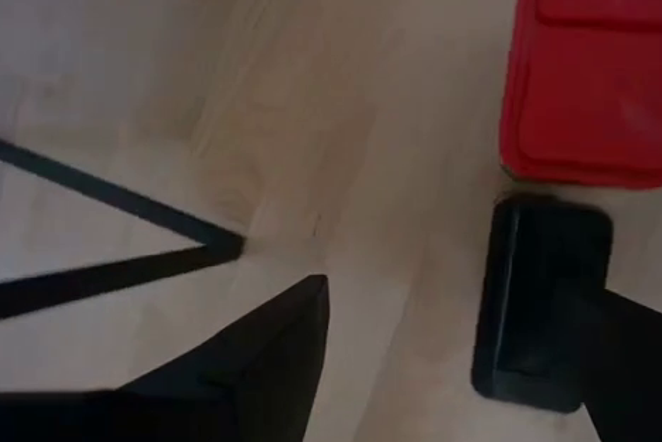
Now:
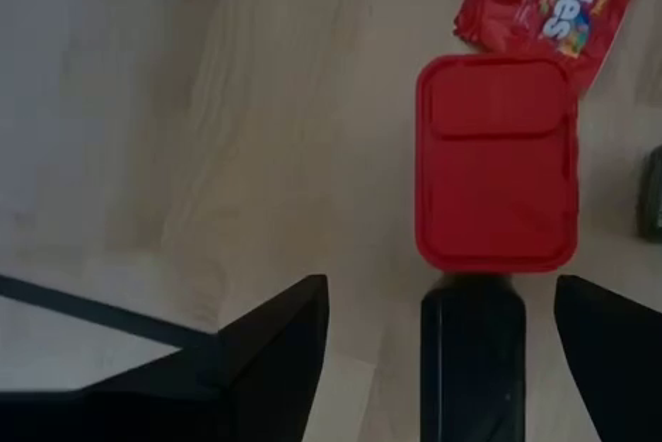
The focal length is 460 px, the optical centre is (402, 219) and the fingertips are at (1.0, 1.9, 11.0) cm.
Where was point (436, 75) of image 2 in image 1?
out of view
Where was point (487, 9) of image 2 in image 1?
out of view
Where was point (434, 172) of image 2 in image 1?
[534, 60]
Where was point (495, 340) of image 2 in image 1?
[576, 259]
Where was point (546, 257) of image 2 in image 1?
[655, 170]
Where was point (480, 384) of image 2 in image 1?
[550, 305]
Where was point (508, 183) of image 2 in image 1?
[620, 82]
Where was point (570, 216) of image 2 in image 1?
out of view
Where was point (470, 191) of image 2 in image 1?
[573, 87]
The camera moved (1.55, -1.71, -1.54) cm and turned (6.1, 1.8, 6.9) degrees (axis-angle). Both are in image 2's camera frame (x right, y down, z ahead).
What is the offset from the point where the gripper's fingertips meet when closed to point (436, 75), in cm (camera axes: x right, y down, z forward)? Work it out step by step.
Match in image 1: out of view, so can't triangulate
Depth ≈ 13.7 cm
Right of the camera = (x - centre x) * depth / focal length = (436 - 402) * 13.7 / 460 = 1.0 cm
Down from the camera = (y - centre y) * depth / focal length = (75 - 219) * 13.7 / 460 = -4.3 cm
From the fingertips = (right, down, depth) - fingertips = (1.0, -4.3, 13.7) - (1.0, 1.9, 11.0) = (0.0, -6.2, 2.7) cm
Between the fingers? no
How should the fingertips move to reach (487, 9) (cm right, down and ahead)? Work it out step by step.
Match in image 1: out of view, so can't triangulate
Depth ≈ 20.6 cm
Right of the camera = (x - centre x) * depth / focal length = (487 - 402) * 20.6 / 460 = 3.8 cm
Down from the camera = (y - centre y) * depth / focal length = (9 - 219) * 20.6 / 460 = -9.4 cm
From the fingertips = (right, down, depth) - fingertips = (3.8, -9.4, 20.6) - (1.0, 1.9, 11.0) = (2.8, -11.3, 9.6) cm
Between the fingers? no
